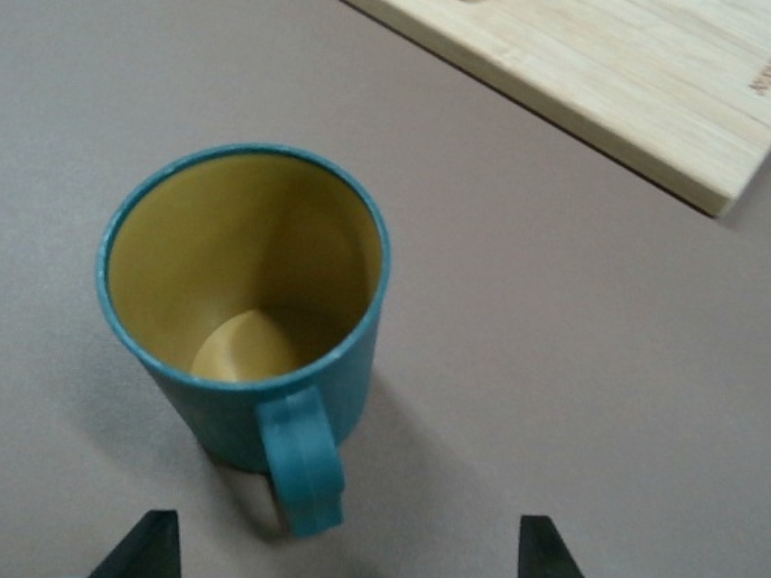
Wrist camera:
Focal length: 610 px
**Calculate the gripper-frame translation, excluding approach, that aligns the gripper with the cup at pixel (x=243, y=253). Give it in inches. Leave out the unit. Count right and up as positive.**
(-1.7, 3.2)

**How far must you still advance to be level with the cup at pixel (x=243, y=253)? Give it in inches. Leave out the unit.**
2.8

